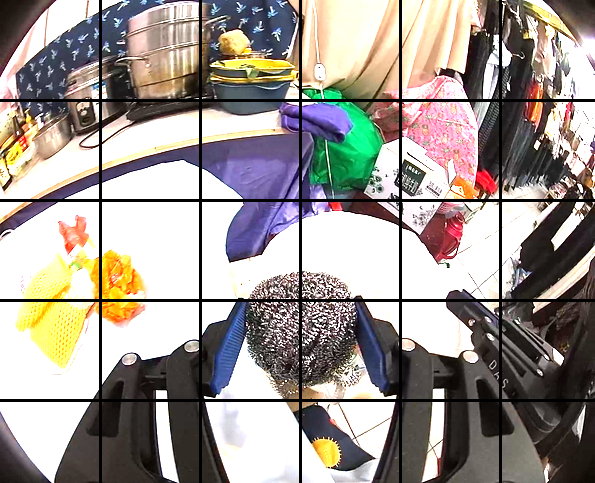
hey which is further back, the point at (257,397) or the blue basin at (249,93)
the blue basin at (249,93)
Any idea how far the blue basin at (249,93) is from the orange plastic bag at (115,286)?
51.6 centimetres
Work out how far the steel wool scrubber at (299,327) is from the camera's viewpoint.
9.5 centimetres
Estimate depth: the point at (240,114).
53.7 centimetres
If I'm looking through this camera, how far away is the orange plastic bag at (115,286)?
19.3 centimetres
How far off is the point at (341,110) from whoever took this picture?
55.9 centimetres
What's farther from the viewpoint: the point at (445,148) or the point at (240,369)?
the point at (445,148)
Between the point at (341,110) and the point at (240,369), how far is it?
63.8 centimetres
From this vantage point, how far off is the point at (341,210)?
79.5 centimetres
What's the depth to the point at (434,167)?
64.0 centimetres
